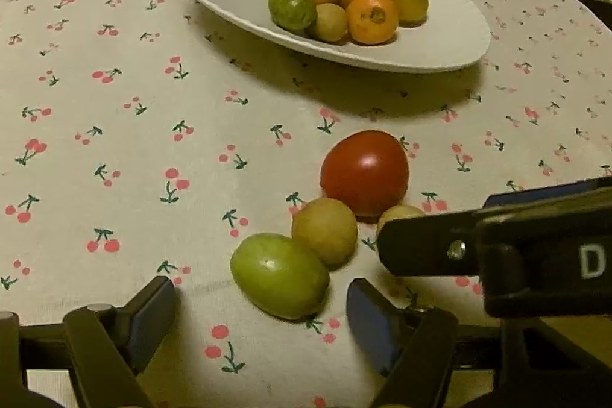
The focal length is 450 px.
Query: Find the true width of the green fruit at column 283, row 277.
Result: I'd put it at 3.6 cm.
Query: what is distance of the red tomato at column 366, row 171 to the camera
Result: It's roughly 18.0 cm from the lens.
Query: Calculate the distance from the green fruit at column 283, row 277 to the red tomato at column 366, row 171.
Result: Roughly 5.9 cm in a straight line.
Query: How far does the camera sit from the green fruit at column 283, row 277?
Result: It's roughly 15.1 cm from the lens.
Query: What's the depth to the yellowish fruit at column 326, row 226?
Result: 16.9 cm from the camera.
